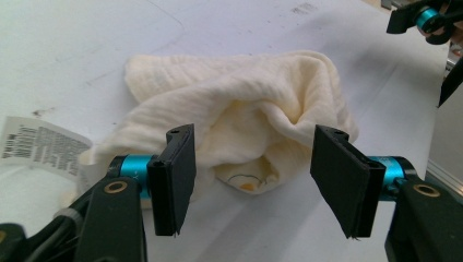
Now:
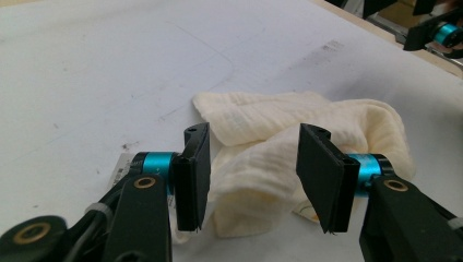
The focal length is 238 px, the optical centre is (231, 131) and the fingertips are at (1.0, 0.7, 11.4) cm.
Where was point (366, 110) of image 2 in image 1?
[299, 62]
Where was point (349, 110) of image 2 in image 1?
[276, 62]
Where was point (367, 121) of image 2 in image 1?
[301, 75]
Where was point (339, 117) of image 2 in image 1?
[258, 68]
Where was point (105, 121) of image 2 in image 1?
[17, 86]
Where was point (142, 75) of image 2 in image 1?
[73, 38]
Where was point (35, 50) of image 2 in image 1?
out of view
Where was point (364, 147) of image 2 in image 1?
[289, 104]
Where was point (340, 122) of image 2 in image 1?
[257, 73]
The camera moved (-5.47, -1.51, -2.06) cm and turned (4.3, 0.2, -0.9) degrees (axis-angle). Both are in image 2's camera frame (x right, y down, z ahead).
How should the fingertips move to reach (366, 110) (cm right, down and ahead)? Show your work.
Same point in image 1: (299, 62)
Lens distortion: small
Without the rotation = (299, 62) rotated by (-4.3, -0.2, 0.9) degrees = (298, 82)
Disparity in x = 298 − 366 = -68 px
Pixels from centre = 298 − 231 = 67 px
Depth = (focal length × move right − pixels from centre × move ahead) / disparity = (238 × (-5.47) − 67 × (-2.06)) / (-68) = (-1301.86 − (-138.02)) / (-68) = -1163.84 / (-68) = 17.1 cm
Right of the camera = (x − centre x) × depth / focal length = (366 − 231) × 17.1 / 238 = 9.7 cm
Down from the camera = (y − centre y) × depth / focal length = (110 − 131) × 17.1 / 238 = -1.5 cm
From the fingertips = (right, down, depth) − fingertips = (9.7, -1.5, 17.1) − (1.0, 0.7, 11.4) = (8.7, -2.2, 5.7) cm
Between the fingers? no
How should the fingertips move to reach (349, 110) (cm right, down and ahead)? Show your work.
Same point in image 1: (276, 62)
Lens distortion: small
Without the rotation = (276, 62) rotated by (-4.3, -0.2, 0.9) degrees = (275, 82)
Disparity in x = 275 − 349 = -74 px
Pixels from centre = 275 − 231 = 44 px
Depth = (focal length × move right − pixels from centre × move ahead) / disparity = (238 × (-5.47) − 44 × (-2.06)) / (-74) = (-1301.86 − (-90.64)) / (-74) = -1211.22 / (-74) = 16.4 cm
Right of the camera = (x − centre x) × depth / focal length = (349 − 231) × 16.4 / 238 = 8.1 cm
Down from the camera = (y − centre y) × depth / focal length = (110 − 131) × 16.4 / 238 = -1.4 cm
From the fingertips = (right, down, depth) − fingertips = (8.1, -1.4, 16.4) − (1.0, 0.7, 11.4) = (7.1, -2.1, 5.0) cm
Between the fingers? no
